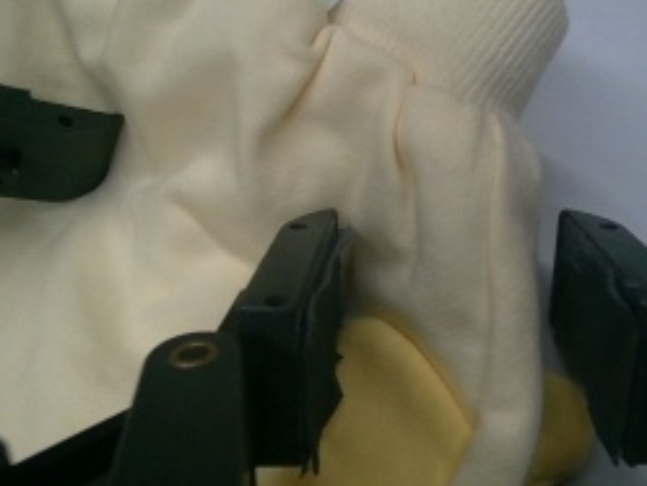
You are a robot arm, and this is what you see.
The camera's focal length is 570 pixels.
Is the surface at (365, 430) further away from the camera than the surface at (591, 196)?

No.

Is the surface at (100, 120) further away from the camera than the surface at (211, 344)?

Yes.

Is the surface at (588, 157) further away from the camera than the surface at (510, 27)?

Yes.

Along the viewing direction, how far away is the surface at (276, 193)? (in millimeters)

88mm.

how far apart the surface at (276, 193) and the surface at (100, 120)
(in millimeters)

40mm.

